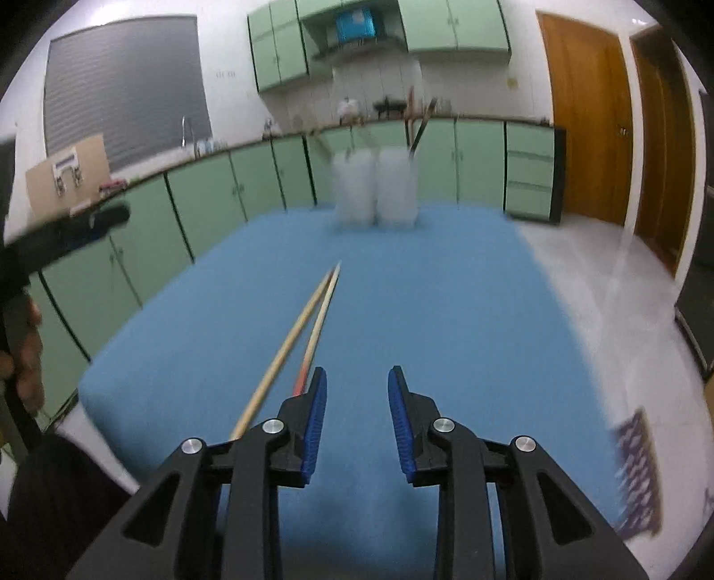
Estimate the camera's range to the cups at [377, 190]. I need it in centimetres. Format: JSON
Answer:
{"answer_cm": 43.1}
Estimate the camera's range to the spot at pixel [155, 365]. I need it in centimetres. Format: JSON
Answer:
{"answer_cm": 23.4}
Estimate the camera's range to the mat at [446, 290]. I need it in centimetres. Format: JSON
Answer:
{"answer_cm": 27.6}
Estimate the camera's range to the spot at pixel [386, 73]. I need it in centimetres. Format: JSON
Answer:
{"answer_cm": 187.8}
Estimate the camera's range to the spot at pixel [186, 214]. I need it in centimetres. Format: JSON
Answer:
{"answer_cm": 132.4}
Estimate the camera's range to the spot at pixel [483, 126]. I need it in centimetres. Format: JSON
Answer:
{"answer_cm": 147.0}
